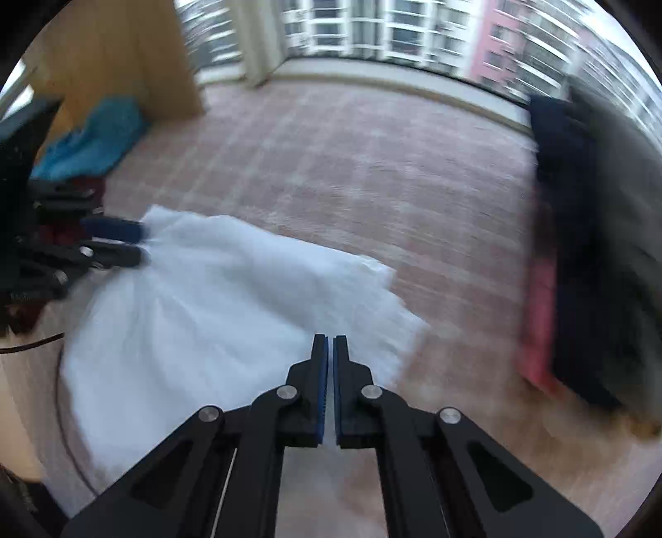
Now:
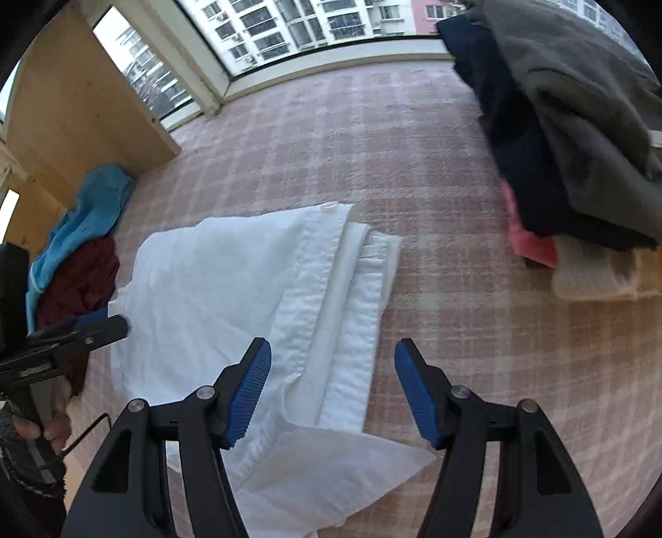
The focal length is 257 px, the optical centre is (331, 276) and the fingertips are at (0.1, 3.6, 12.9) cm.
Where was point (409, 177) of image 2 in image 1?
[449, 252]
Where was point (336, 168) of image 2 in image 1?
[378, 210]
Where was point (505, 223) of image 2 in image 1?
[522, 336]
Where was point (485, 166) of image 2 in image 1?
[521, 265]
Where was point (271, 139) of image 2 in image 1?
[310, 143]
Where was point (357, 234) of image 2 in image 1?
[387, 306]
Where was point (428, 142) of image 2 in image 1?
[478, 218]
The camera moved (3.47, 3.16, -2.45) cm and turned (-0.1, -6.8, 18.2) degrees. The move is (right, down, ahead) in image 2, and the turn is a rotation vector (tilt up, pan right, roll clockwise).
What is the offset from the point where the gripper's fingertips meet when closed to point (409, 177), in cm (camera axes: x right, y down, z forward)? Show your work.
In image 1: (449, 252)
Lens distortion: small
Corrected for the turn = (449, 252) rotated by (0.1, 6.8, -18.2) degrees = (473, 207)
Shift in x = 473 - 409 = 64 px
Pixels from centre = 473 - 331 = 142 px
Depth = (focal length · move right - pixels from centre · move ahead) / shift = (257 · 3.47 - 142 · (-2.45)) / 64 = (891.79 - (-347.9)) / 64 = 1239.69 / 64 = 19.4 cm
Right of the camera ≈ 6.5 cm
Down from the camera ≈ -8.1 cm
Offset = (right, down, depth) - fingertips = (6.5, -8.1, 19.4) - (0.1, 3.6, 12.9) = (6.4, -11.7, 6.5) cm
Between the fingers? no
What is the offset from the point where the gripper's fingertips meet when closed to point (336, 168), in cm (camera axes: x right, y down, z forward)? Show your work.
In image 1: (378, 210)
Lens distortion: small
Corrected for the turn = (378, 210) rotated by (0.1, 6.8, -18.2) degrees = (386, 191)
Shift in x = 386 - 336 = 50 px
Pixels from centre = 386 - 331 = 55 px
Depth = (focal length · move right - pixels from centre · move ahead) / shift = (257 · 3.47 - 55 · (-2.45)) / 50 = (891.79 - (-134.75)) / 50 = 1026.54 / 50 = 20.5 cm
Right of the camera ≈ 0.5 cm
Down from the camera ≈ -9.2 cm
Offset = (right, down, depth) - fingertips = (0.5, -9.2, 20.5) - (0.1, 3.6, 12.9) = (0.4, -12.8, 7.6) cm
Between the fingers? no
